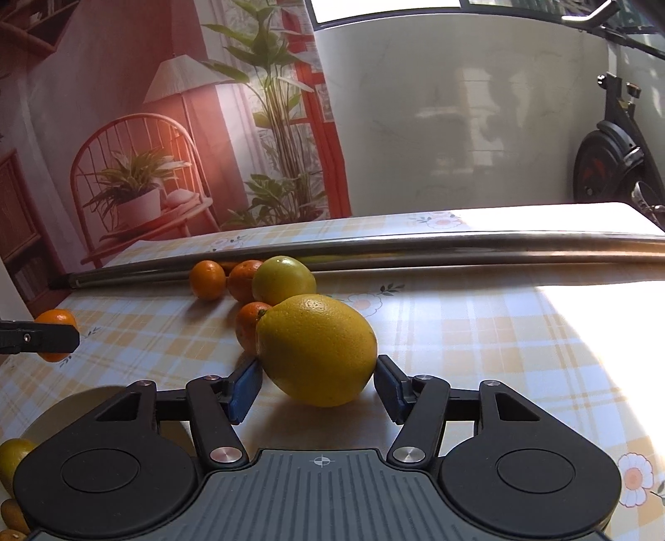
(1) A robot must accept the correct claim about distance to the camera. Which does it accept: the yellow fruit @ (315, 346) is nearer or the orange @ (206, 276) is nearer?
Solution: The yellow fruit is nearer.
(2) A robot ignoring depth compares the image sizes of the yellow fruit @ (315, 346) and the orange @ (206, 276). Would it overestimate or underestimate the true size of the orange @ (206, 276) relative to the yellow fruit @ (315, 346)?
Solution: Underestimate.
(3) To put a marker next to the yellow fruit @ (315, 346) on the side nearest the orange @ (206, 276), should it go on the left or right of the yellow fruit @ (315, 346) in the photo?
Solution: Left.
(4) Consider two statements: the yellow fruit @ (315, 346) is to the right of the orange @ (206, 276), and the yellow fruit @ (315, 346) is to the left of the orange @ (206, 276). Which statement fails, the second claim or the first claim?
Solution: The second claim.
